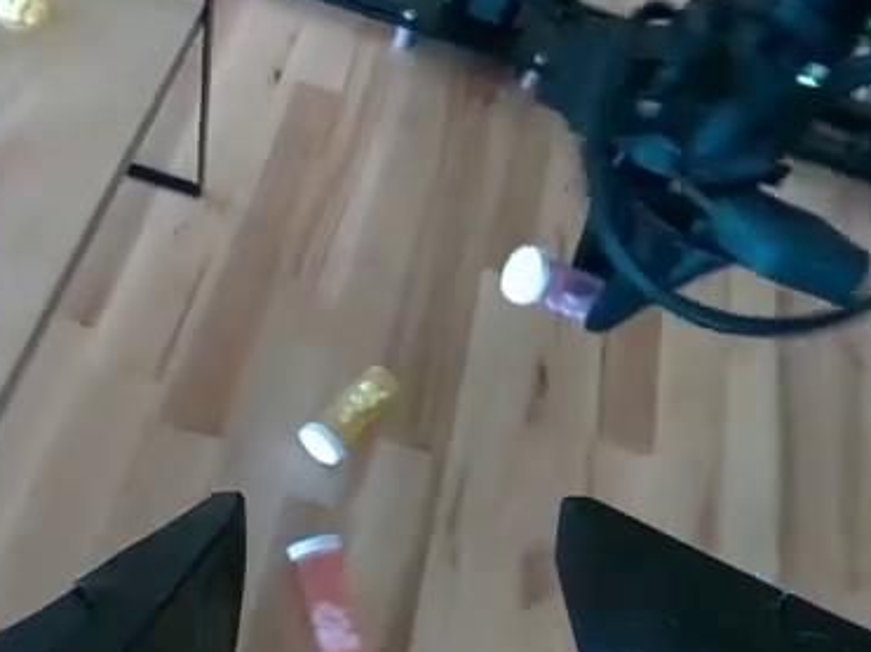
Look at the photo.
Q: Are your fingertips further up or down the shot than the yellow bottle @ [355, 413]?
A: Down.
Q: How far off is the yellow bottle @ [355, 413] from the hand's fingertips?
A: Roughly 33.9cm.
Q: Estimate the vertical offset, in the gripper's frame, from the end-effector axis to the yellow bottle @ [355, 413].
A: 10.5cm down.
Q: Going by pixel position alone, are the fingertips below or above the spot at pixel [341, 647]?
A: Above.
